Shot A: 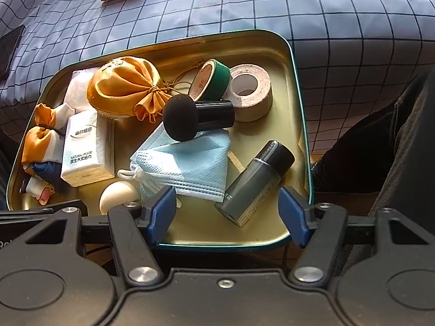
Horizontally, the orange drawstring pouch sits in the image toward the left.
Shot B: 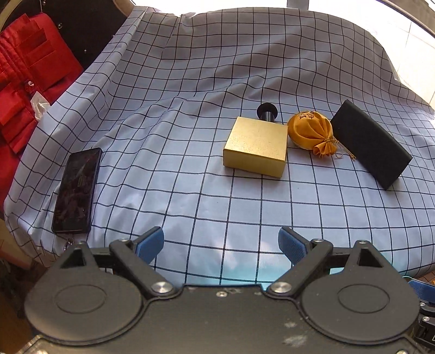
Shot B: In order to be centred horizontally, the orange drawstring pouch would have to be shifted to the left.
